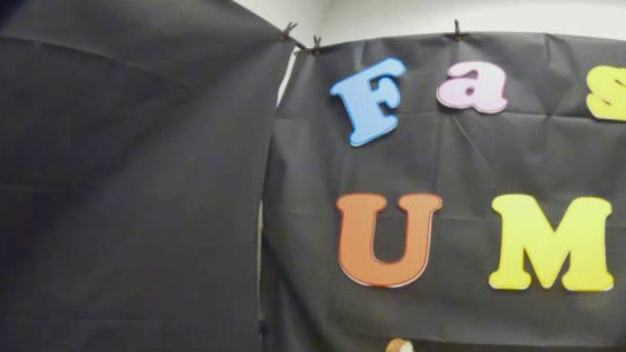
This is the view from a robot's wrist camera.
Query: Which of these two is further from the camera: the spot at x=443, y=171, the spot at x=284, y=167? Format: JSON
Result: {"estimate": "spot at x=284, y=167"}
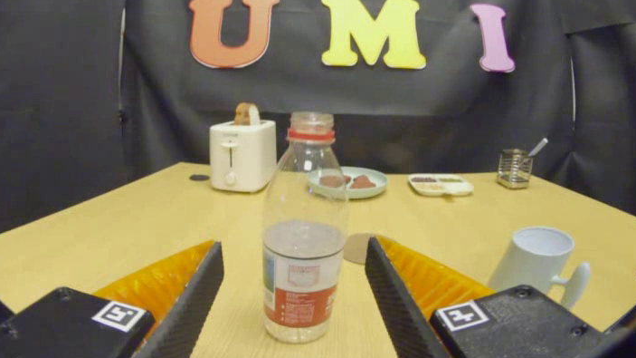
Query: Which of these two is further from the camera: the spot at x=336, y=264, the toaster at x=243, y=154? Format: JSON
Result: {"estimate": "toaster at x=243, y=154"}
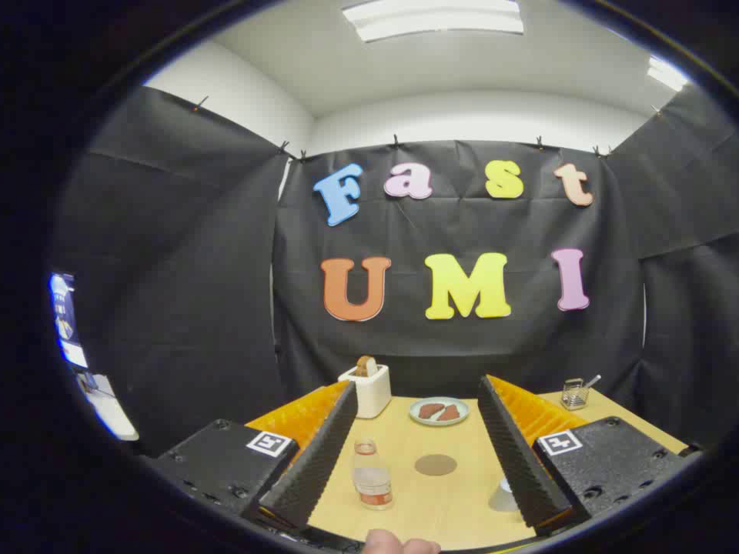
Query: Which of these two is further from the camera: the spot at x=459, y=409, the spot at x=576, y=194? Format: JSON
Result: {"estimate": "spot at x=576, y=194"}
